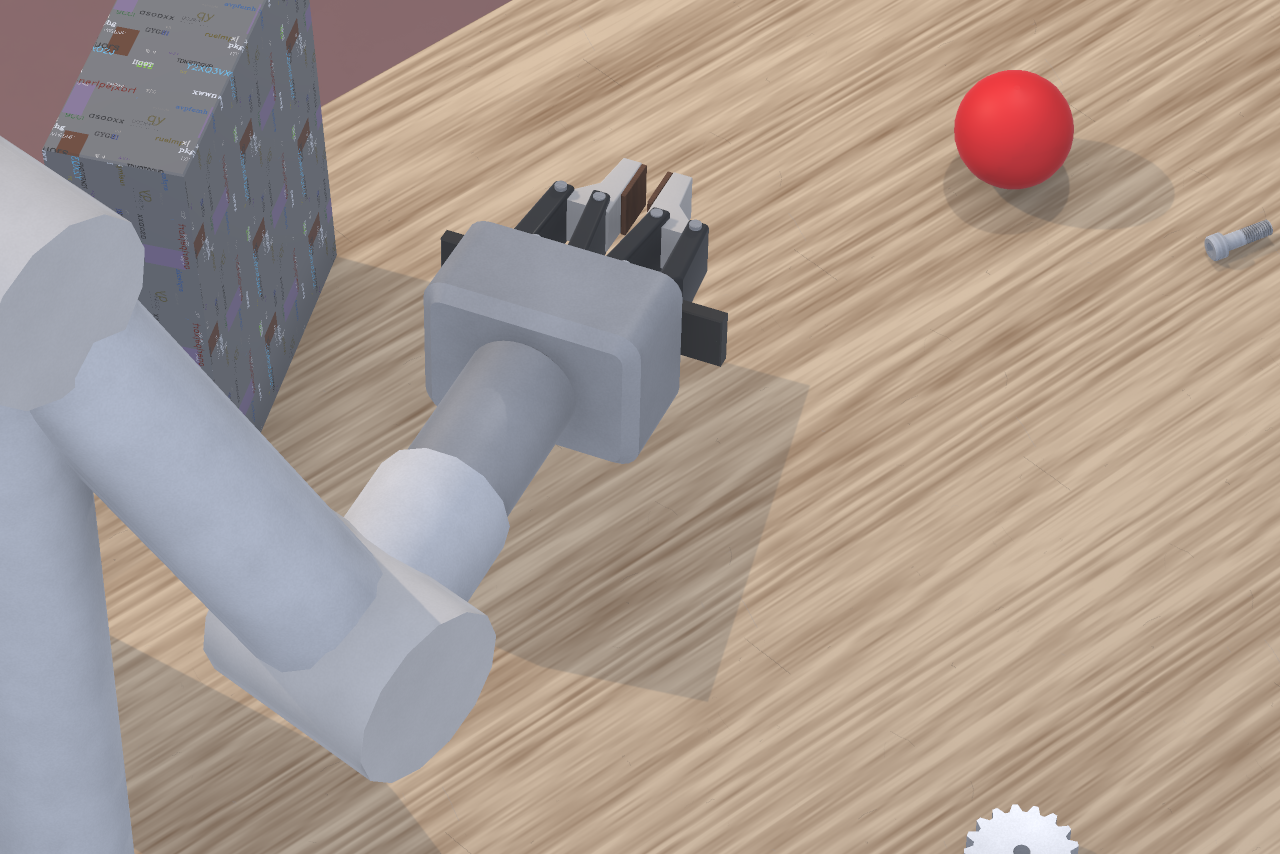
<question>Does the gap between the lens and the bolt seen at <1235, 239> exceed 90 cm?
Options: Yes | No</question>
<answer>Yes</answer>
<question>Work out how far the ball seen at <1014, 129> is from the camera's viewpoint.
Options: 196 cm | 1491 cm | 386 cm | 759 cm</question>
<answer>196 cm</answer>
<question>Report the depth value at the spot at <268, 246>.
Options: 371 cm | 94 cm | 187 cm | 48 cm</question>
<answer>187 cm</answer>
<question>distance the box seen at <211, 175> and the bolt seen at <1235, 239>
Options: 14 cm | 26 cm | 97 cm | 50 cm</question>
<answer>50 cm</answer>
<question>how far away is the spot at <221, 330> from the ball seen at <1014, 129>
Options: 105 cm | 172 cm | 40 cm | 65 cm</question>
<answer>40 cm</answer>
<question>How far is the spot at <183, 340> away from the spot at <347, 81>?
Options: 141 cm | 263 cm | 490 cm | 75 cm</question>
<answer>141 cm</answer>
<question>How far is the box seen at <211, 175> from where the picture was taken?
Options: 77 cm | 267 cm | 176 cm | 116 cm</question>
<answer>176 cm</answer>
